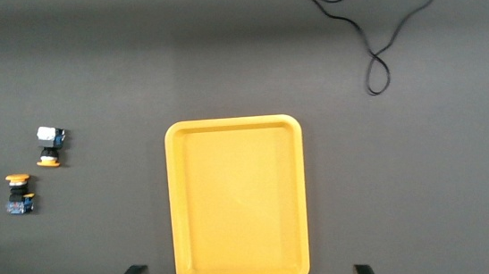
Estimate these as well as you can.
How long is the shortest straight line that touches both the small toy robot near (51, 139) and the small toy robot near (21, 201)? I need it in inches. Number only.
1.6
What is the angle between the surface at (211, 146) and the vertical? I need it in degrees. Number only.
90
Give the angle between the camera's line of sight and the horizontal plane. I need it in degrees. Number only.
83
